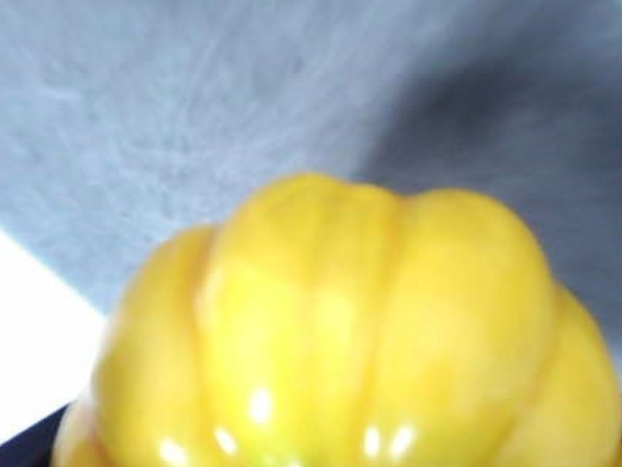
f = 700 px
In this picture, how far from the camera is the spot at (x=207, y=135)? Answer in a sentence.
In this image, the depth of the spot at (x=207, y=135) is roughly 17.9 centimetres.
Compute the depth of the spot at (x=335, y=274) in camera coordinates. Answer in a sentence.
From where the picture was taken, the spot at (x=335, y=274) is about 7.9 centimetres away.
distance the spot at (x=207, y=135) and the spot at (x=130, y=77)
Answer in a sentence.
A straight line from the spot at (x=207, y=135) to the spot at (x=130, y=77) would be 2.3 centimetres long.
Length of the straight line joining the spot at (x=335, y=274) and the spot at (x=500, y=452)? Answer in a sentence.
The spot at (x=335, y=274) and the spot at (x=500, y=452) are 2.6 centimetres apart.
Of the spot at (x=579, y=221) and the spot at (x=268, y=355), which has the smaller depth? Answer in a sentence.
Between the spot at (x=579, y=221) and the spot at (x=268, y=355), the lens is nearest to the spot at (x=268, y=355).
I wonder if the spot at (x=132, y=397) is further away from the camera than the spot at (x=130, y=77). True or false?
False.
So how far away from us is the spot at (x=500, y=452) in this picture? Answer in a sentence.
Relative to the camera, the spot at (x=500, y=452) sits at a depth of 7.2 centimetres.
